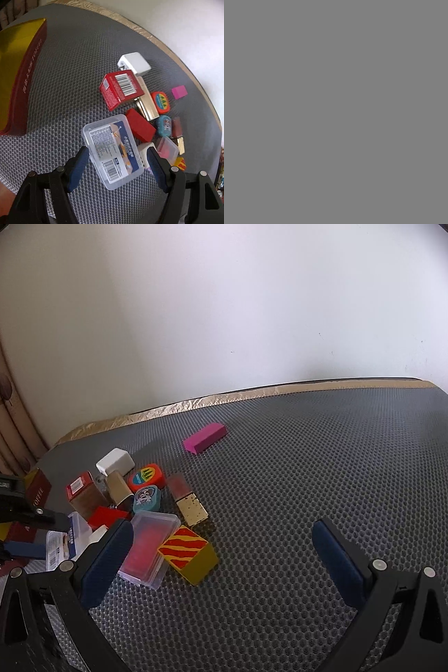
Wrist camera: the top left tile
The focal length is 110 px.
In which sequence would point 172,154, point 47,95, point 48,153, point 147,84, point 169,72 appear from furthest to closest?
1. point 169,72
2. point 147,84
3. point 172,154
4. point 47,95
5. point 48,153

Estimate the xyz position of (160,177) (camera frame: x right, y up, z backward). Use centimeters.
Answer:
(3.6, -4.9, -6.3)

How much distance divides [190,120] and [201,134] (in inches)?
4.27

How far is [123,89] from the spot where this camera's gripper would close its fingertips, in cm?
11.1

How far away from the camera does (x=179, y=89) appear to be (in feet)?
1.00

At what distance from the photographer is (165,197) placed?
0.20 meters

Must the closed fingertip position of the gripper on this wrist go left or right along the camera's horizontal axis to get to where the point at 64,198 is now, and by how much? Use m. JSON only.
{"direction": "left", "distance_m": 0.034}

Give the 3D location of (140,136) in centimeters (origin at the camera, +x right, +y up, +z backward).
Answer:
(5.9, -5.0, -21.0)

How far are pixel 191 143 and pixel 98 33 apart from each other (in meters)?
0.48

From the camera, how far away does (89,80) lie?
0.719 feet

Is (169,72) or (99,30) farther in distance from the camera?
(169,72)

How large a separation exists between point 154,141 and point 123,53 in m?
0.25

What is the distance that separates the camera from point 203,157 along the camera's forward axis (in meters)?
0.29

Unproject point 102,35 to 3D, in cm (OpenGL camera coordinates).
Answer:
(-3.3, 24.2, -27.0)

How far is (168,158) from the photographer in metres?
0.21

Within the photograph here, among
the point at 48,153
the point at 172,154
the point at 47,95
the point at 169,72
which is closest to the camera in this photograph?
the point at 48,153

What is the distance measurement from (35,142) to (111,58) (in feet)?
0.85

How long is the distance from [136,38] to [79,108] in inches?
12.94

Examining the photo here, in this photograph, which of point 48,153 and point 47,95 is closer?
point 48,153

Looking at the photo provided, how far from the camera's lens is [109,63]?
0.813 ft

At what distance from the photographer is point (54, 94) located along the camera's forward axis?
18.7cm

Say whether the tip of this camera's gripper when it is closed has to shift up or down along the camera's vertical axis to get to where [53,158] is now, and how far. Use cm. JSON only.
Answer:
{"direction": "down", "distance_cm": 4.0}

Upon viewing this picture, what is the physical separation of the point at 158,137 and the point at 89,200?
8.37 inches

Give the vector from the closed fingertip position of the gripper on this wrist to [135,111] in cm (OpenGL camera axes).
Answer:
(4.2, 4.4, -9.2)

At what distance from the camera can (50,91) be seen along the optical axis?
187 mm

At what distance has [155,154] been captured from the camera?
3.26 inches

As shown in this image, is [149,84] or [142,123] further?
[149,84]
